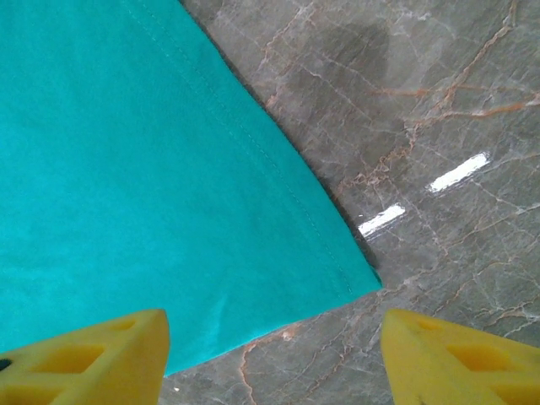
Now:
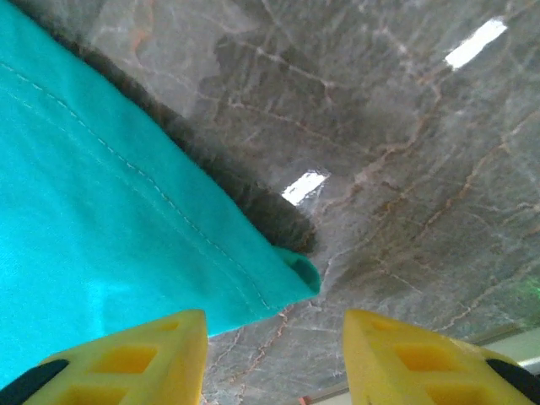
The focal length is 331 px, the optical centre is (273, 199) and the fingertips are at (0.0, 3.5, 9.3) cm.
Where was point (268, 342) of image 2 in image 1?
[325, 376]
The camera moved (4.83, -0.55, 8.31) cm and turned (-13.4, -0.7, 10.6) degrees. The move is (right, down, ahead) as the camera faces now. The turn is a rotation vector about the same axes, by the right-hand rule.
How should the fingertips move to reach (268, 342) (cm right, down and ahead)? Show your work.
Same point in image 1: (325, 376)
Lens distortion: small
With the camera's turn undone = (325, 376) rotated by (13.4, 0.7, -10.6) degrees = (347, 275)
Shift in x = 347 - 268 = 79 px
Pixels from centre = 347 - 273 = 74 px
Depth = (focal length * move right - pixels from centre * move ahead) / shift = (331 * 4.83 - 74 * 8.31) / 79 = (1598.73 - 614.94) / 79 = 983.79 / 79 = 12.5 cm
Right of the camera = (x - centre x) * depth / focal length = (268 - 273) * 12.5 / 331 = -0.2 cm
Down from the camera = (y - centre y) * depth / focal length = (342 - 199) * 12.5 / 331 = 5.4 cm
From the fingertips = (right, down, depth) - fingertips = (-0.2, 5.4, 12.5) - (0.0, 3.5, 9.3) = (-0.2, 1.9, 3.2) cm
Would the fingertips close on that exact spot? no
